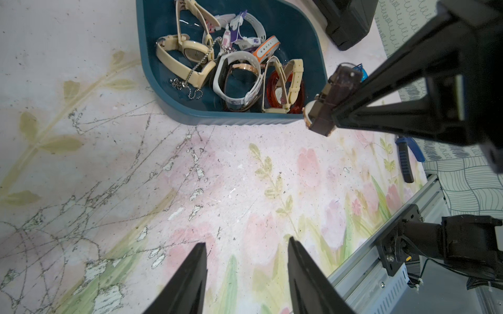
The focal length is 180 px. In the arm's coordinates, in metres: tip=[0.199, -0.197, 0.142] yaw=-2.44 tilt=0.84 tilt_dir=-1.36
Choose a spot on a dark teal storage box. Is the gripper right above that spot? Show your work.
Dark teal storage box: at (285, 22)
Where the gripper would land: (196, 225)
Error right in the image ≈ 0.106 m
Error up in the image ≈ 0.277 m
Image right, in the arm's axes = (cos(yaw), sin(yaw)) = (cos(-2.44), sin(-2.44)) = (-0.764, -0.645)
Image up, in the arm's axes = (-sin(yaw), cos(yaw)) = (0.645, -0.764)
Move = error right × image right + error up × image up = 0.106 × (-0.764, -0.645) + 0.277 × (0.645, -0.764) = (0.098, -0.280) m
Goal = tip + move = (0.199, -0.197) + (0.098, -0.280) = (0.297, -0.477) m
Length of the move = √(0.098² + (-0.280)²) = 0.297 m
Lined up (within 0.02 m)? 0.297 ≥ 0.02, so no
